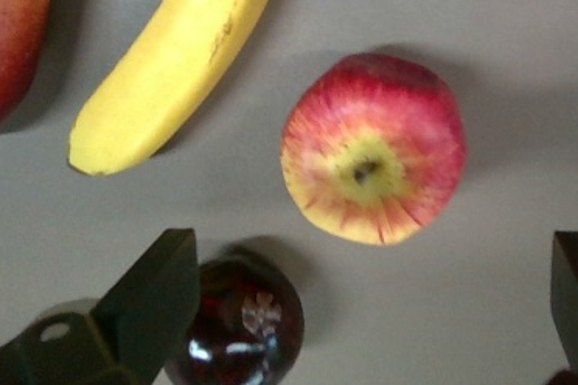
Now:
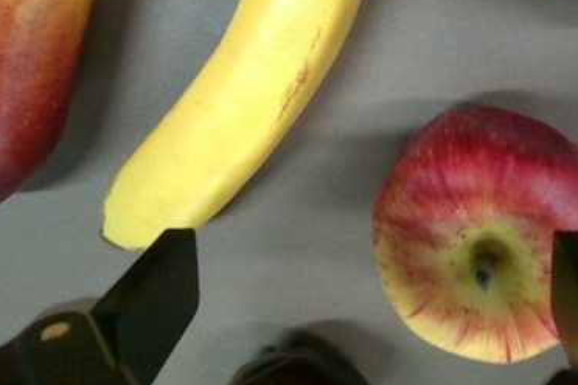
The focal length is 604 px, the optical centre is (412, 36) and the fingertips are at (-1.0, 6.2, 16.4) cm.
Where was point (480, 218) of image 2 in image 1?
[357, 131]
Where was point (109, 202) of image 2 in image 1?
[74, 134]
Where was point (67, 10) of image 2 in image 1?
out of view
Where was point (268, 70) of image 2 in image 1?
[200, 23]
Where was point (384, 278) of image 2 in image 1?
[287, 180]
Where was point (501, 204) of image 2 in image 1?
[372, 120]
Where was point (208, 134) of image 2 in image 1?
[154, 75]
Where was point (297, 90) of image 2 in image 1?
[224, 39]
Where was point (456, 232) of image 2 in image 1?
[339, 142]
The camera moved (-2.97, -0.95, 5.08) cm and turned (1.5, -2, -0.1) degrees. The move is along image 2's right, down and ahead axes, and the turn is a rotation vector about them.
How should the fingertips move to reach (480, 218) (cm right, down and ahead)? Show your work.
Match in image 1: (357, 131)
Lens distortion: small
With the camera's turn undone = (357, 131) rotated by (-1.5, 2, 0.1) degrees = (378, 147)
Shift in x = 378 − 480 = -102 px
Pixels from centre = 378 − 412 = -34 px
Depth = (focal length × move right − pixels from centre × move ahead) ÷ shift = (604 × (-2.97) − (-34) × 5.08) ÷ (-102) = (-1793.88 − (-172.72)) ÷ (-102) = -1621.16 ÷ (-102) = 15.9 cm
Right of the camera = (x − centre x) × depth ÷ focal length = (480 − 412) × 15.9 ÷ 604 = 1.8 cm
Down from the camera = (y − centre y) × depth ÷ focal length = (218 − 36) × 15.9 ÷ 604 = 4.8 cm
From the fingertips = (right, down, depth) − fingertips = (1.8, 4.8, 15.9) − (-1.0, 6.2, 16.4) = (2.8, -1.4, -0.5) cm
Between the fingers? maybe
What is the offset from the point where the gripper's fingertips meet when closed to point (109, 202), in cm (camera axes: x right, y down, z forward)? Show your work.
Match in image 1: (74, 134)
Lens distortion: small
With the camera's turn undone = (74, 134) rotated by (-1.5, 2, 0.1) degrees = (100, 148)
Shift in y = 148 − 202 = -54 px
Pixels from centre = 148 − 36 = 112 px
Depth = (focal length × move down − pixels from centre × move ahead) ÷ shift = (604 × (-0.95) − 112 × 5.08) ÷ (-54) = (-573.8 − 568.96) ÷ (-54) = -1142.76 ÷ (-54) = 21.2 cm
Right of the camera ≈ -10.8 cm
Down from the camera ≈ 5.9 cm
From the fingertips = (right, down, depth) − fingertips = (-10.8, 5.9, 21.2) − (-1.0, 6.2, 16.4) = (-9.8, -0.3, 4.8) cm
Between the fingers? no
